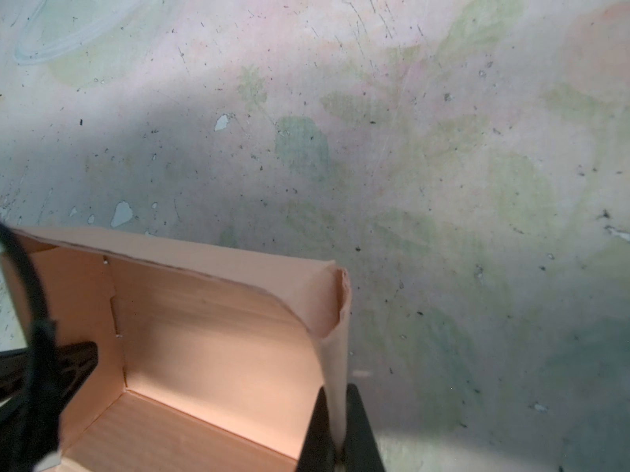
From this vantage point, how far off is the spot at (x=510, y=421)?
Around 10.8 cm.
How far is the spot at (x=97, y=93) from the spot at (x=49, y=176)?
Around 7.9 cm.
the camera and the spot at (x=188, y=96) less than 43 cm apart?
Yep.
